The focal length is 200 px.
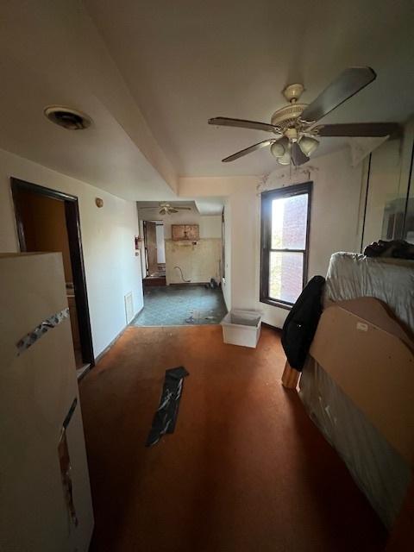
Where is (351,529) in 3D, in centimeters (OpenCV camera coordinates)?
(74, 130, 105)

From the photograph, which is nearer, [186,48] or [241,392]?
[186,48]

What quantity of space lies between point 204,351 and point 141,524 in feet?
5.61

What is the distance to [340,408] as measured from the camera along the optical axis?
4.58 ft

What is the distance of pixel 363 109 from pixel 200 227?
4.96 metres

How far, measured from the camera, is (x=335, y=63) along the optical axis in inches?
45.2

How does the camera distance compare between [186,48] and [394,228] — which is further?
[394,228]

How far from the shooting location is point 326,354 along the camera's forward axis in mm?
1473

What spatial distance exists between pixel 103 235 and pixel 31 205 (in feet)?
2.98

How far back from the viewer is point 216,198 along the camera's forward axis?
11.9 feet

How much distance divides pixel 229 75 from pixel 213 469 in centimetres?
245

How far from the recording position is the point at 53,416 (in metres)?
0.73

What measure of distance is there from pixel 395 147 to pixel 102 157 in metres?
2.53

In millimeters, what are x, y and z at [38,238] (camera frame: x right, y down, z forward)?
(-2200, -490, 2664)

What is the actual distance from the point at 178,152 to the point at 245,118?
0.90 m

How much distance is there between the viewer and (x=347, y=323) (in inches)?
51.6

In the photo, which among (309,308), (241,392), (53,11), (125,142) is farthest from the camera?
(241,392)

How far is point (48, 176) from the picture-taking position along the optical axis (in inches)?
74.0

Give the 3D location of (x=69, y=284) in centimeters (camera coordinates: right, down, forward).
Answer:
(-189, 11, 281)

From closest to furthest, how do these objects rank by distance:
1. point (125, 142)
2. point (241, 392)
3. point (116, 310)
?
point (125, 142), point (241, 392), point (116, 310)

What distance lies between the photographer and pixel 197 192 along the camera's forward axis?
3279mm

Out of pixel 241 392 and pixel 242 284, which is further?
pixel 242 284

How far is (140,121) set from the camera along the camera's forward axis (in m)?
1.53
